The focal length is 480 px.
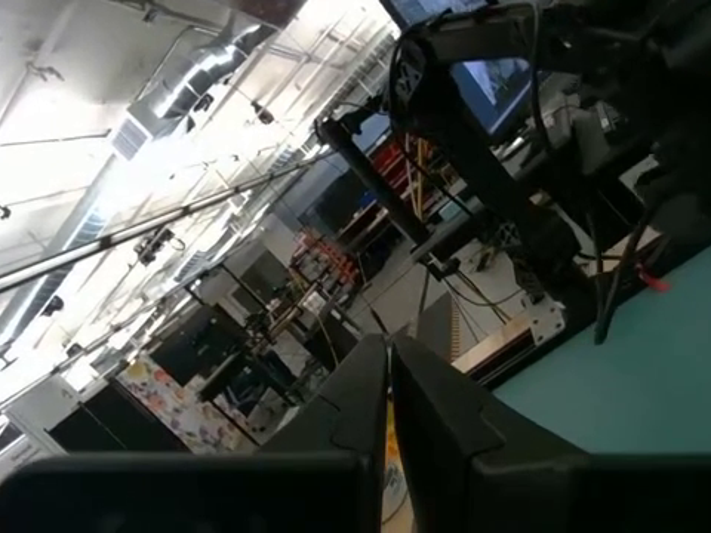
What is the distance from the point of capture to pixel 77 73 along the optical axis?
9.734 ft

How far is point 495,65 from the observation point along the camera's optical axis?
3.568ft

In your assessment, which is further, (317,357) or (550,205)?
(317,357)

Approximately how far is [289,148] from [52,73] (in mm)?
2210

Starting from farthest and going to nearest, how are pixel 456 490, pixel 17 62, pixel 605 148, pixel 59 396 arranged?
1. pixel 59 396
2. pixel 17 62
3. pixel 605 148
4. pixel 456 490

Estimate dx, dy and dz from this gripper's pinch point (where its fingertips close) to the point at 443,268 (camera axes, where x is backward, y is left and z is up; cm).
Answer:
(-116.0, -22.3, 1.4)

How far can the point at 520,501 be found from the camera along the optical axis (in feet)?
0.151

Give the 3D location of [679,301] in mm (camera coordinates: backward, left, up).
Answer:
(-544, -365, -39)

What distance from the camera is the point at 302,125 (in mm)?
4683

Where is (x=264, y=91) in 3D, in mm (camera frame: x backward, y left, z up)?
(-4577, 874, 1679)

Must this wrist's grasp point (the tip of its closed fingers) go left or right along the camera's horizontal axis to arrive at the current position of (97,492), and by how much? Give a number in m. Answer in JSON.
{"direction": "left", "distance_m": 0.026}

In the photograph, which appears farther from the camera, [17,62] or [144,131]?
[144,131]

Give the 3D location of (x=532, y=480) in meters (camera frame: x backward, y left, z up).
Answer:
(-0.044, -0.016, -0.020)

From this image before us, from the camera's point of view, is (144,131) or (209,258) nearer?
(144,131)

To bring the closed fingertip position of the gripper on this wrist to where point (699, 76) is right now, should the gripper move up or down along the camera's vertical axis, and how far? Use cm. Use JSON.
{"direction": "up", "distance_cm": 14.8}

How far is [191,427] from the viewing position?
426.9 centimetres

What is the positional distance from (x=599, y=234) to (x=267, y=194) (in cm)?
394.7

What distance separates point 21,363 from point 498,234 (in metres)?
4.962

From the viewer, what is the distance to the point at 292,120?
15.283 feet

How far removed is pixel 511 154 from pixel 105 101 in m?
3.256

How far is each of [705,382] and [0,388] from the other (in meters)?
5.220

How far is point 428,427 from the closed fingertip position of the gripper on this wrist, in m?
0.037

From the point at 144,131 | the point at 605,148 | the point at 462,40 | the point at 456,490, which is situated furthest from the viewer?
the point at 144,131

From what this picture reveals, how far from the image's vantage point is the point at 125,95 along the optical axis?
3.496 metres

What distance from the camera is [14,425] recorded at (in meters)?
4.266

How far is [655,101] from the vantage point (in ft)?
1.156

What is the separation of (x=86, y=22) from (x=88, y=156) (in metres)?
1.144
